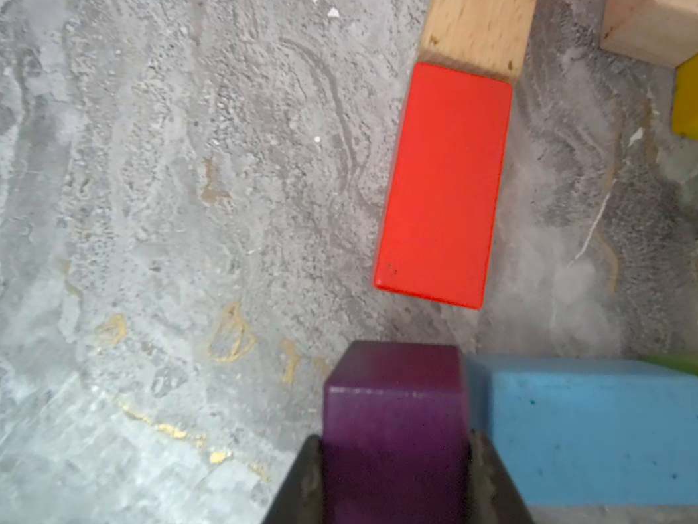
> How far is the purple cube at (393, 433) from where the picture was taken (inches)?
3.5 in
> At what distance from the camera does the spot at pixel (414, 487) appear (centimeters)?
9.0 cm
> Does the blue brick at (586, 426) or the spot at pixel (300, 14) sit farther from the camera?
The spot at pixel (300, 14)
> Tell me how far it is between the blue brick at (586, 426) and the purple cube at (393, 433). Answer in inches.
2.1 in
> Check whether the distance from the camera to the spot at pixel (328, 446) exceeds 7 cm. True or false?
True
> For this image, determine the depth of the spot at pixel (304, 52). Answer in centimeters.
14.3 cm
